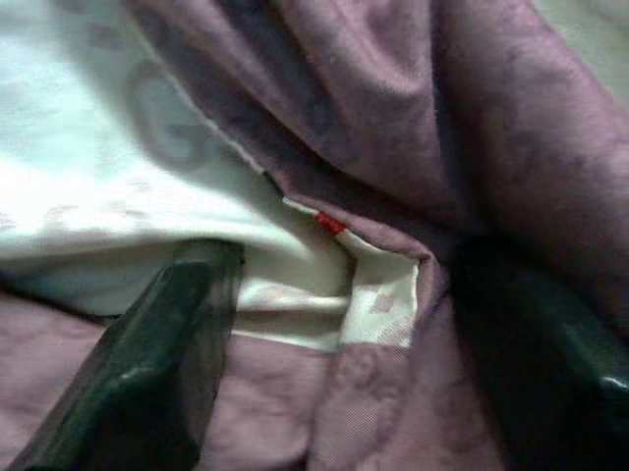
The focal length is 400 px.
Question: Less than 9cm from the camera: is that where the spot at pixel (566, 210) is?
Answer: Yes

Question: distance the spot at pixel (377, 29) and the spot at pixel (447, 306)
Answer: About 5.9cm

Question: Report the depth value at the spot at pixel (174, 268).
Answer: About 7.3cm

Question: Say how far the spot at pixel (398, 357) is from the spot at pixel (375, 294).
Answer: About 1.3cm

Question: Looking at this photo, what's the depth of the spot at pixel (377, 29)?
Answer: About 6.4cm

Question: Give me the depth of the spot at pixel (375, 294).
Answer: About 8.3cm

